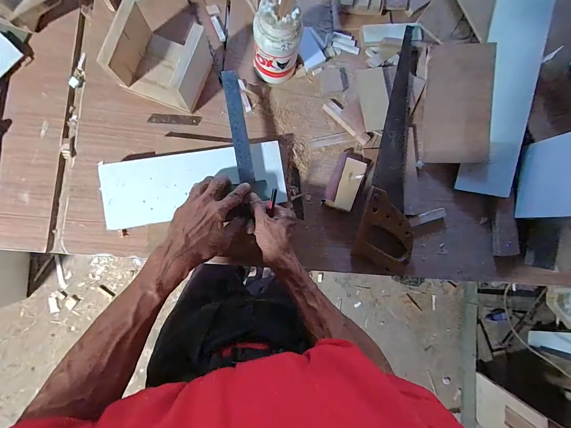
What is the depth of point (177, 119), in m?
0.494
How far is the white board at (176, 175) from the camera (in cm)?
46.0
